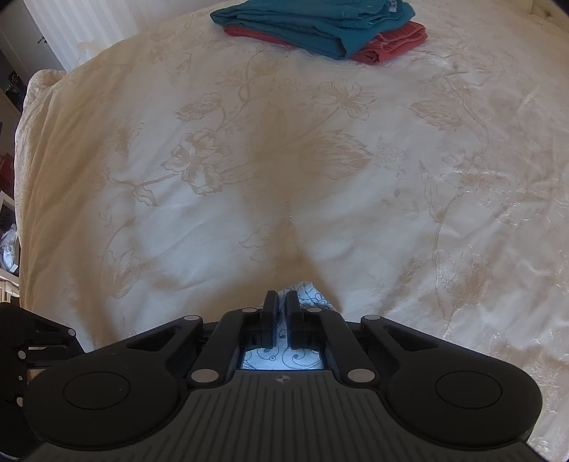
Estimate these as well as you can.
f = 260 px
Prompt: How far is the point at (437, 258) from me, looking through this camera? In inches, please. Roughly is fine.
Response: 7in.

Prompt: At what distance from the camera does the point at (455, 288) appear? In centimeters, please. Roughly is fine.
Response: 16cm.

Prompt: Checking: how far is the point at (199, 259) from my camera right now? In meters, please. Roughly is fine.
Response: 0.20m.

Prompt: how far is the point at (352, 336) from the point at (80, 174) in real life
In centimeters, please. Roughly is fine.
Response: 37cm.

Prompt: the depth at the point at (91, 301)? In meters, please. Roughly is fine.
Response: 0.20m.

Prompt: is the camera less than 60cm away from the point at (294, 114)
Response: Yep.

